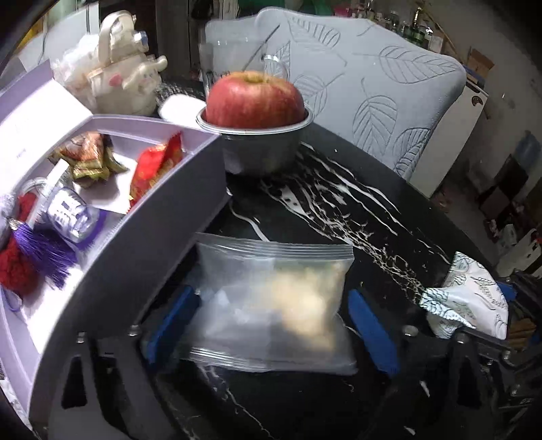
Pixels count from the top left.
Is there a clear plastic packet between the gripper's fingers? Yes, there is.
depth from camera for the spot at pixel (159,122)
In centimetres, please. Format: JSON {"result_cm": 13.3}
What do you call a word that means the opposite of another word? A word that means the opposite of another is called an antonym.
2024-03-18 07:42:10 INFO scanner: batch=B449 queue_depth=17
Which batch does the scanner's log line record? The log line records batch B449.
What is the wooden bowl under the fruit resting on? The bowl is metal rather than wooden, and it rests on a black marble-patterned surface.
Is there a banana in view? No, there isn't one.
